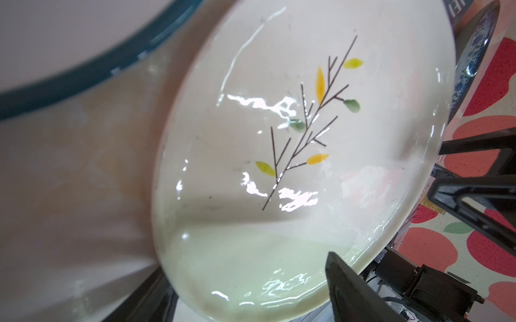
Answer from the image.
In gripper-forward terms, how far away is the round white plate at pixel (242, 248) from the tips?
0.007 meters
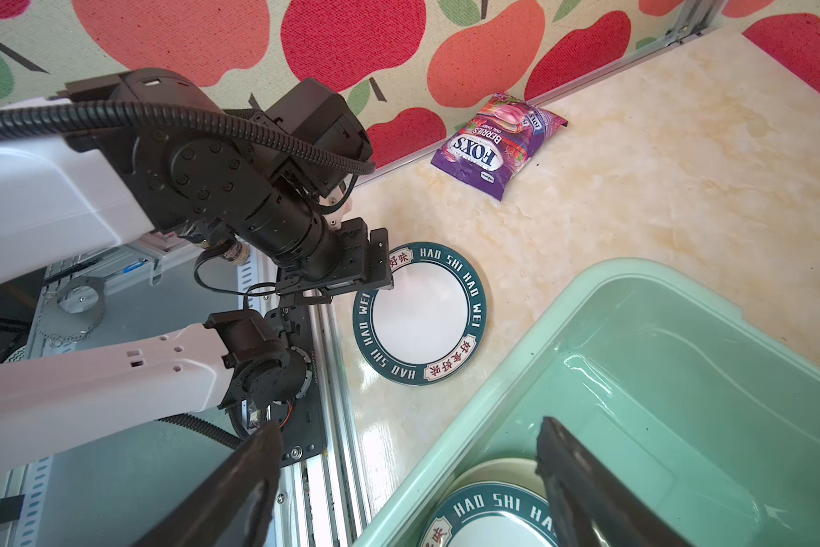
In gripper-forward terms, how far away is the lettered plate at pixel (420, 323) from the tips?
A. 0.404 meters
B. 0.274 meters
B. 0.274 meters
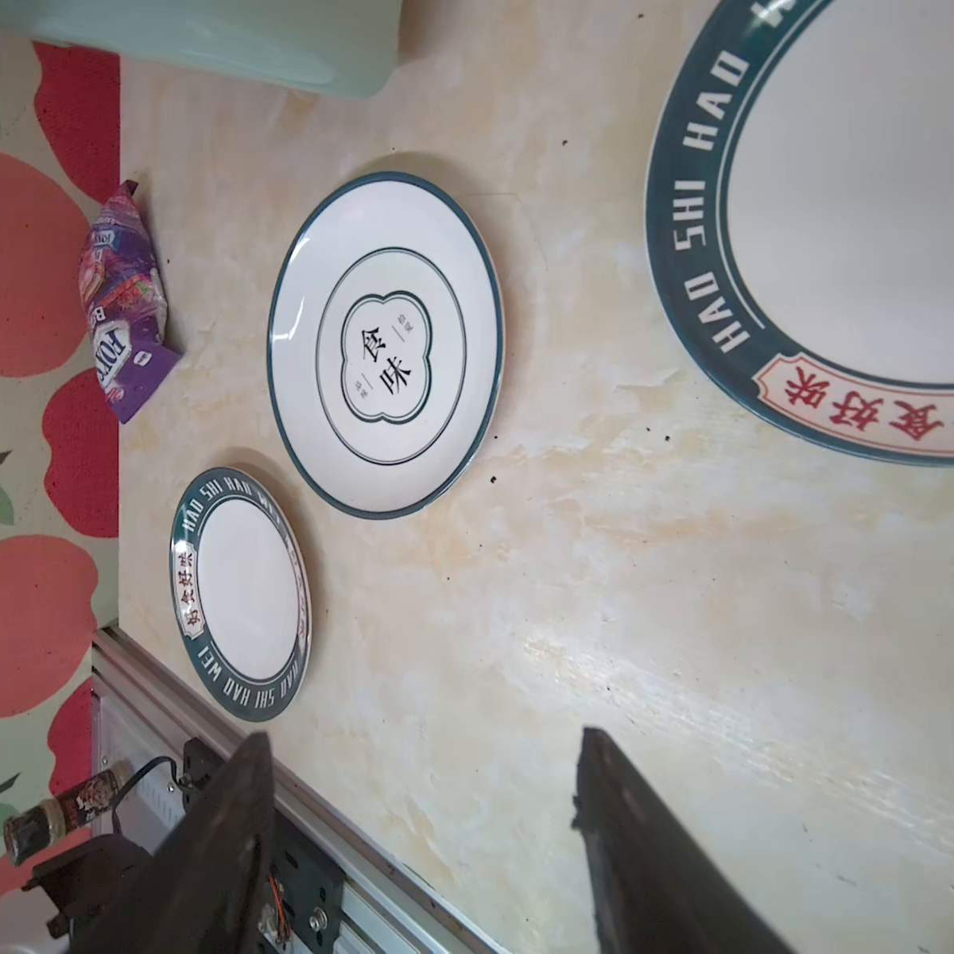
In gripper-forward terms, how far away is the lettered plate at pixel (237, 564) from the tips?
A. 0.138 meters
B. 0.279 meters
B. 0.279 meters
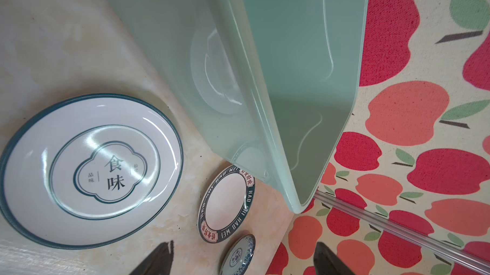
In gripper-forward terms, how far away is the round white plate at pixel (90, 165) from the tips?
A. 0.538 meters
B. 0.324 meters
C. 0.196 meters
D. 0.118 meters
D. 0.118 meters
